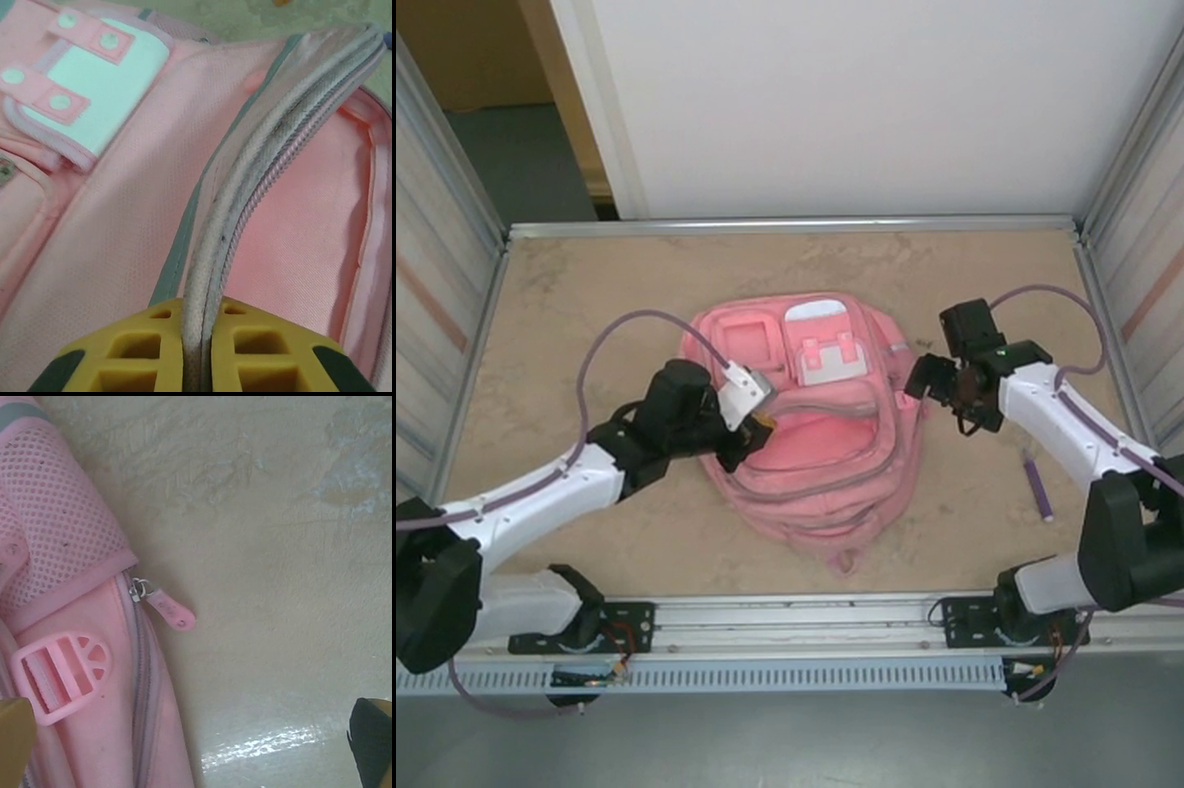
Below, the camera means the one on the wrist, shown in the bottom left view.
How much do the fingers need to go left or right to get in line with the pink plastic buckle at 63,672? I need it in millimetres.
55 left
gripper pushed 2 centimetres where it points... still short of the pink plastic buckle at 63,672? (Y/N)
Y
